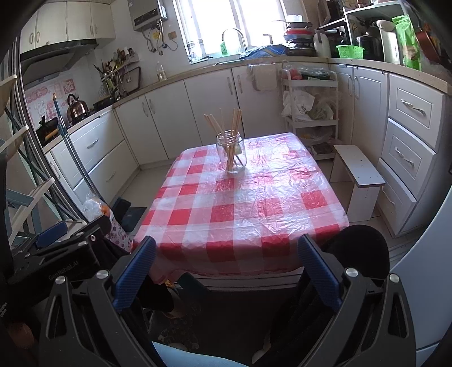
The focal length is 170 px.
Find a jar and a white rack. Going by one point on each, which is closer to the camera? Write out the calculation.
Jar: at (229, 147), depth ~ 49.3 cm
White rack: at (292, 122), depth ~ 101.5 cm
Depths: 49.3 < 101.5
Closer: jar
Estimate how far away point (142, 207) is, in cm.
121.3
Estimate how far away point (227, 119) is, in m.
1.28
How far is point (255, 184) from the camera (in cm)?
46.9
